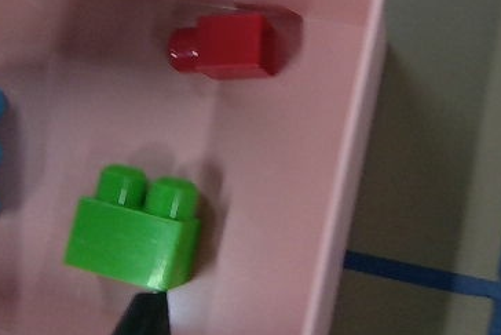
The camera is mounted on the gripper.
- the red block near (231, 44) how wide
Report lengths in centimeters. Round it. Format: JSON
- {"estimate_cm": 4}
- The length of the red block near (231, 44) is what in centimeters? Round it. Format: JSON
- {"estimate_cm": 6}
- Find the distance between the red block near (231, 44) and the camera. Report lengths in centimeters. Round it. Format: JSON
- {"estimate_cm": 36}
